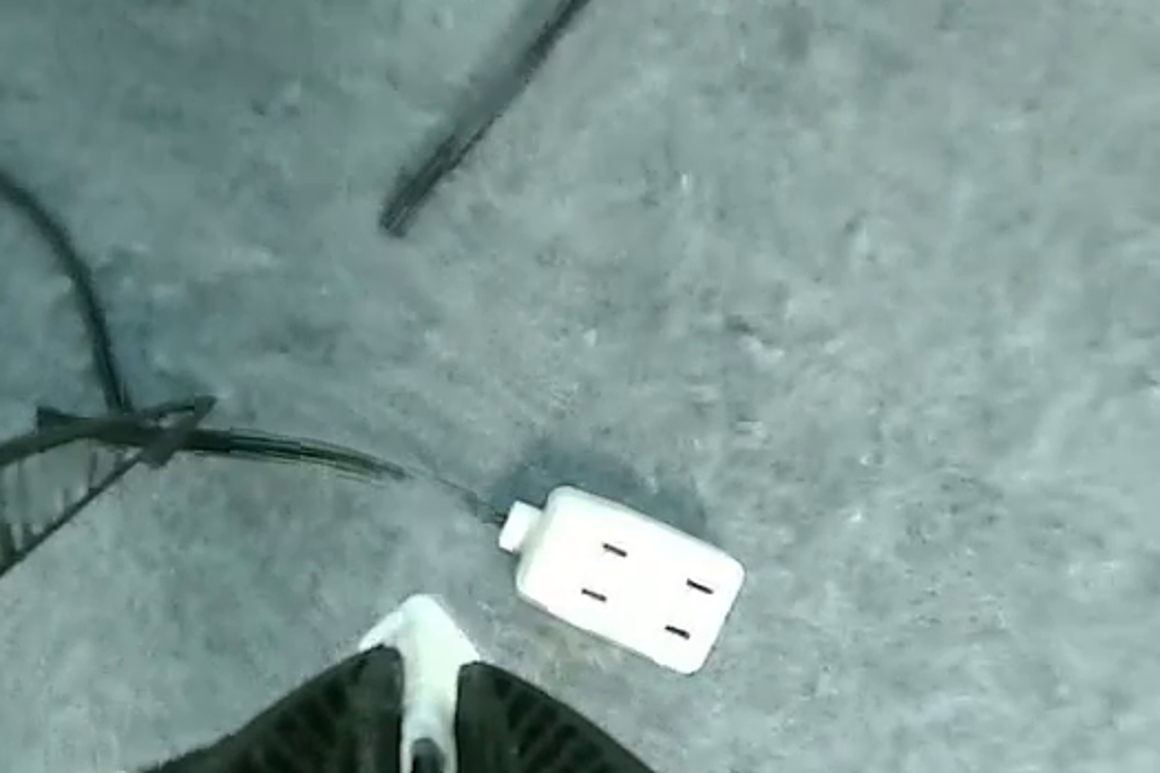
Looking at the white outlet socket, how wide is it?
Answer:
30 millimeters
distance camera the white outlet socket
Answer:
230 millimeters
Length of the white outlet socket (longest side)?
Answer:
56 millimeters
